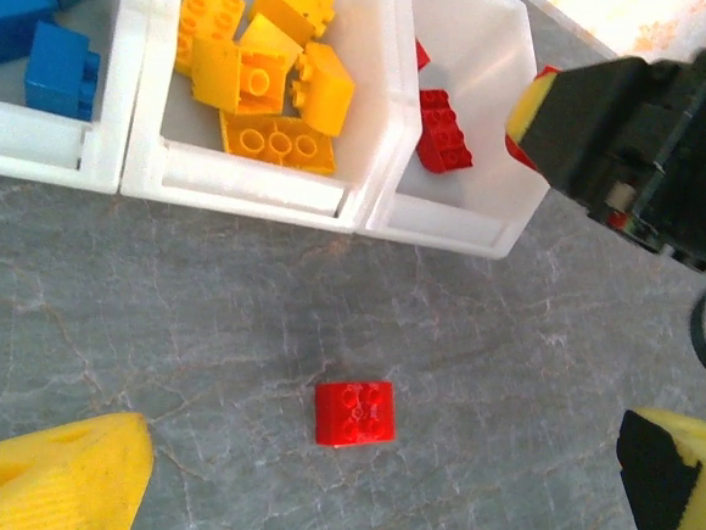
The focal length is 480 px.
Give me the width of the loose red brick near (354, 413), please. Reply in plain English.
About 4.4 centimetres across.
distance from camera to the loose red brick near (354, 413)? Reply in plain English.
The loose red brick near (354, 413) sits about 25.1 centimetres away.
